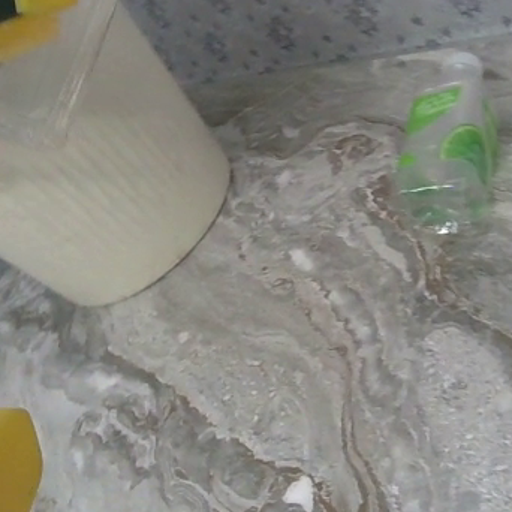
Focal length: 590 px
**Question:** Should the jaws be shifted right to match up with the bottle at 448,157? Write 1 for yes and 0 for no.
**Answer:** 1

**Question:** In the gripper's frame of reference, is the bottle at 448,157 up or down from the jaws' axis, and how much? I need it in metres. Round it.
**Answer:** down 0.06

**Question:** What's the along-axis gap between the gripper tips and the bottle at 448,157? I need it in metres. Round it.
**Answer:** 0.28

